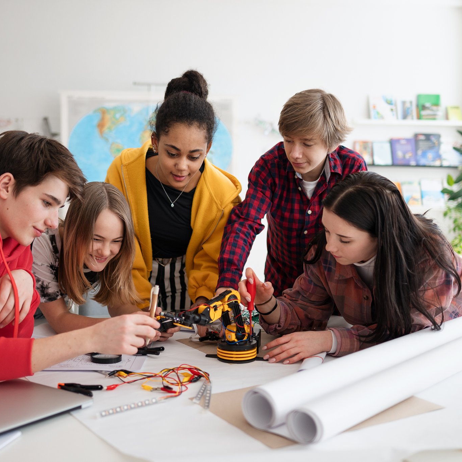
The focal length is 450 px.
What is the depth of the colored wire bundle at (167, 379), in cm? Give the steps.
Endpoints: (106, 387), (209, 377)
Actual size ≈ 25.7 cm
Apparent size = sqrt((209 - 106)^2 + (387 - 377)^2) = 103 px
Depth = focal length * actual size / apparent size = 450 * 25.7 / 103 = 112.3 cm
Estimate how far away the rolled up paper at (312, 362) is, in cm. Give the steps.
Endpoints: (297, 370), (327, 352)
Actual size ≈ 9.2 cm
Apparent size = sqrt((327 - 297)^2 + (370 - 352)^2) = 35 px
Depth = focal length * actual size / apparent size = 450 * 9.2 / 35 = 118.3 cm
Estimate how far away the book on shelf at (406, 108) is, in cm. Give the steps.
Endpoints: (406, 100), (406, 119)
Actual size ≈ 19.8 cm
Apparent size = 119 - 100 = 19 px
Depth = focal length * actual size / apparent size = 450 * 19.8 / 19 = 468.9 cm
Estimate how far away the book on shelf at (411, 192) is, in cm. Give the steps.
Endpoints: (411, 181), (411, 205)
Actual size ≈ 24.8 cm
Apparent size = 205 - 181 = 24 px
Depth = focal length * actual size / apparent size = 450 * 24.8 / 24 = 465.0 cm
